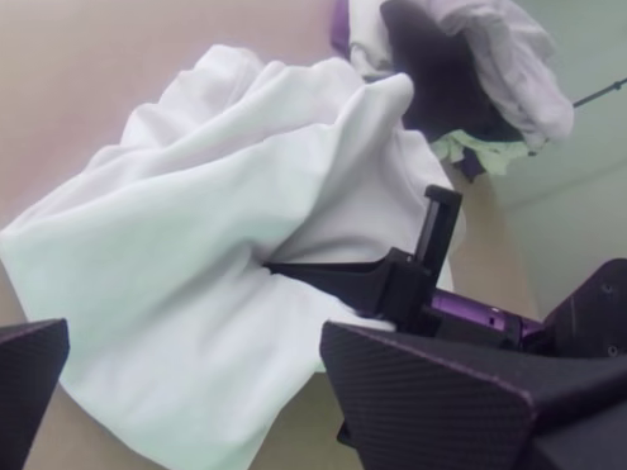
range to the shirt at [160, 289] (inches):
7.4
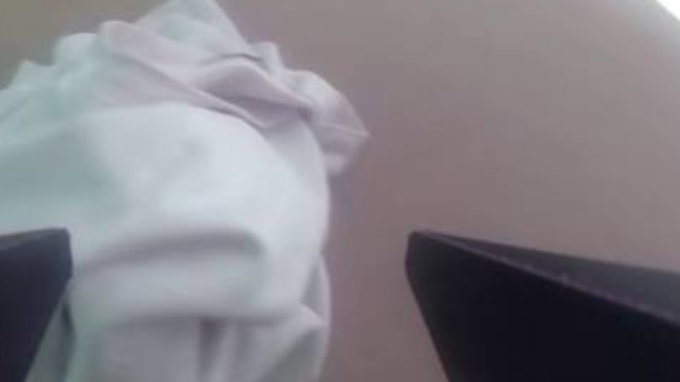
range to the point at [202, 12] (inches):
13.6
